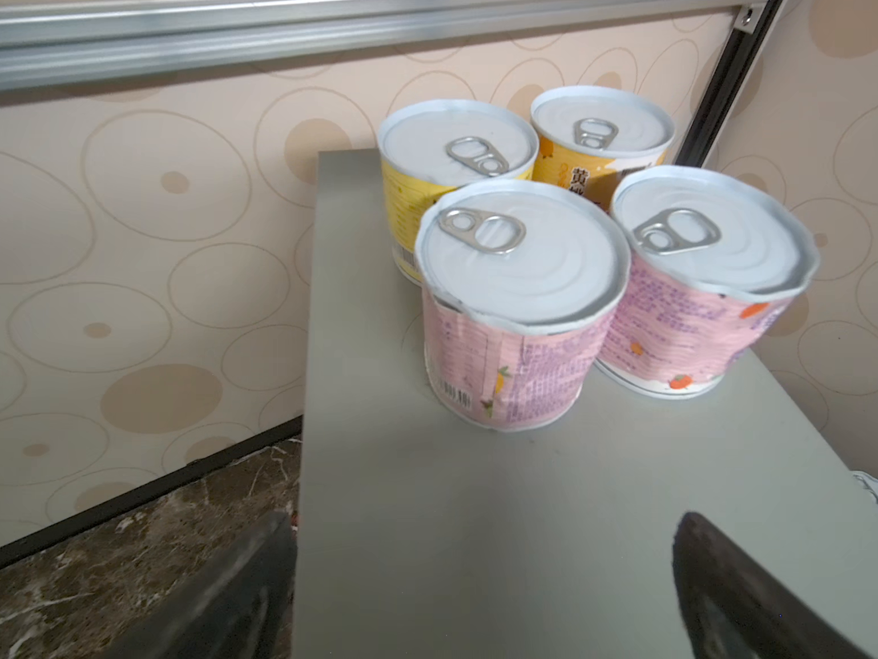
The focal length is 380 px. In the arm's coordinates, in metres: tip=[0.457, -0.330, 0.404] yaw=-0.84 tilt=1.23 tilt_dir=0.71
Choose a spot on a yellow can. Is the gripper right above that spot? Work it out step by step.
Yellow can: at (455, 151)
Going straight down, the gripper lands at: (472, 580)
Offset right in the image: about -0.011 m
Offset up in the image: about 0.144 m
Image right, in the arm's axes = (cos(yaw), sin(yaw)) = (cos(-0.84), sin(-0.84)) = (0.667, -0.745)
Image up, in the arm's axes = (-sin(yaw), cos(yaw)) = (0.745, 0.667)
Move = offset right * image right + offset up * image up = -0.011 * (0.667, -0.745) + 0.144 * (0.745, 0.667) = (0.100, 0.104) m
Goal = tip + move = (0.457, -0.330) + (0.100, 0.104) = (0.557, -0.226) m
Distance to move = sqrt(0.100^2 + 0.104^2) = 0.144 m
Lined up (within 0.02 m)? 0.144 >= 0.02, so no
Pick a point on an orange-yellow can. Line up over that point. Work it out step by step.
Orange-yellow can: at (601, 131)
Going straight down, the gripper lands at: (472, 580)
Offset right in the image: about 0.062 m
Offset up in the image: about 0.168 m
Image right, in the arm's axes = (cos(yaw), sin(yaw)) = (cos(-0.84), sin(-0.84)) = (0.667, -0.745)
Image up, in the arm's axes = (-sin(yaw), cos(yaw)) = (0.745, 0.667)
Move = offset right * image right + offset up * image up = 0.062 * (0.667, -0.745) + 0.168 * (0.745, 0.667) = (0.167, 0.066) m
Goal = tip + move = (0.457, -0.330) + (0.167, 0.066) = (0.624, -0.264) m
Distance to move = sqrt(0.167^2 + 0.066^2) = 0.180 m
Lined up already (within 0.02 m)? 0.180 >= 0.02, so no
